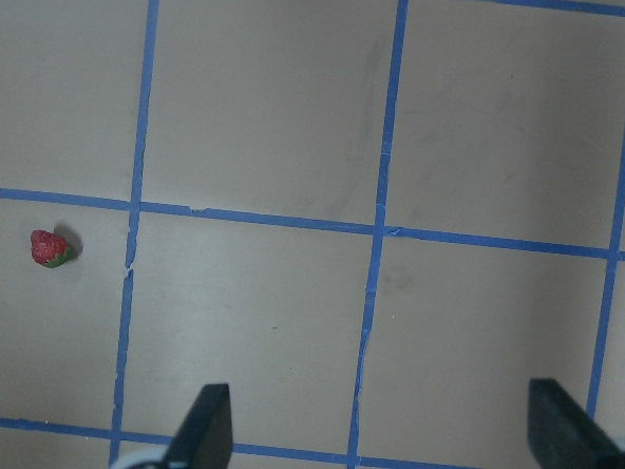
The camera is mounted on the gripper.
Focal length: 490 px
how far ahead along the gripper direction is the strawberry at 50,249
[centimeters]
29.7 cm
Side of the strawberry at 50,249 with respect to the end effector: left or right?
left
